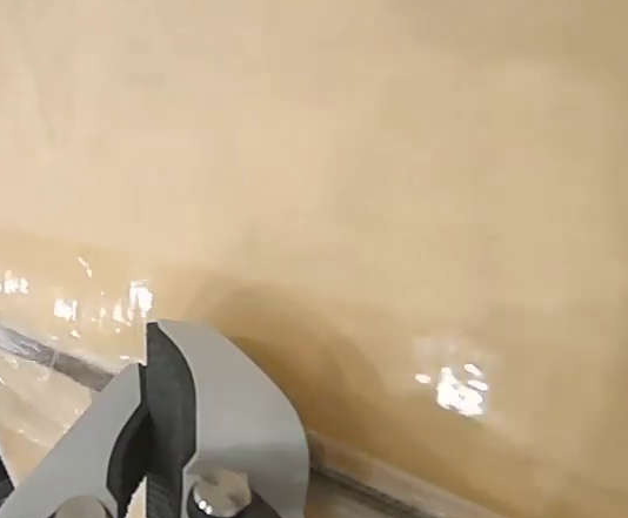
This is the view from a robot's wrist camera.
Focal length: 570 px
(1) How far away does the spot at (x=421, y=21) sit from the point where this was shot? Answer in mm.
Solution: 92 millimetres
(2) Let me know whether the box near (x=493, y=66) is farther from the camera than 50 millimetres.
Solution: Yes
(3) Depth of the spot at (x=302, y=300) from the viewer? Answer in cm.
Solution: 10.9 centimetres
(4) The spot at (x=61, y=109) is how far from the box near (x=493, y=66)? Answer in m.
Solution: 0.106 metres
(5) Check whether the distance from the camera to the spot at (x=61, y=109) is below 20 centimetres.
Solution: Yes
